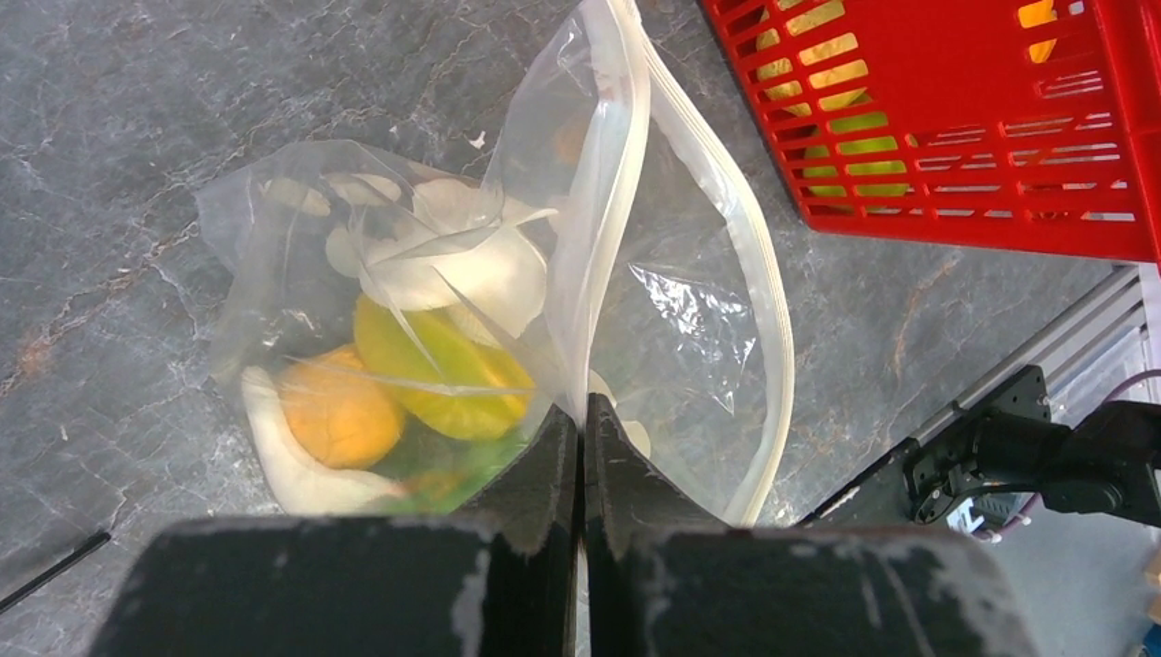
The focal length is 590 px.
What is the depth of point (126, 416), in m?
0.278
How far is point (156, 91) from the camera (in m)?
0.271
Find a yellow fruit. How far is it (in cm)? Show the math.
Location: (344, 414)
Edge pixels: (299, 441), (375, 381)
Apparent size = sqrt((375 - 299)**2 + (441 - 381)**2) = 97 px
Physical size ~ 4.4 cm
Depth = focal length * physical size / apparent size = 590 * 4.4 / 97 = 26.8 cm
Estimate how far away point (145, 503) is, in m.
0.284
